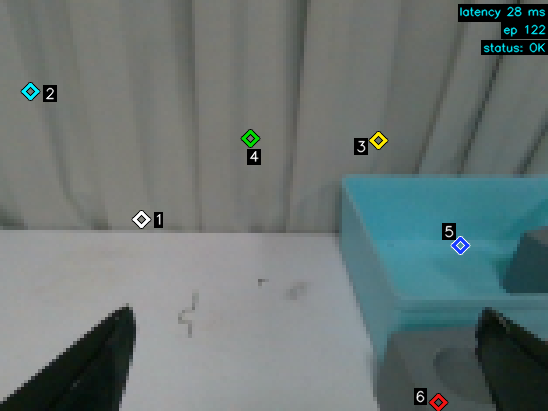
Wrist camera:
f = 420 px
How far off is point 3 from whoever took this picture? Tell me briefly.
About 532 mm from the camera.
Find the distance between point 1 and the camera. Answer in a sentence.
I'd say 588 mm.
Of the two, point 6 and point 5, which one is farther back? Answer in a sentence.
Point 5, it's more distant.
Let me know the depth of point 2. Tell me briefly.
Looks like 470 mm.
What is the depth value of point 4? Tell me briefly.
Depth: 521 mm.
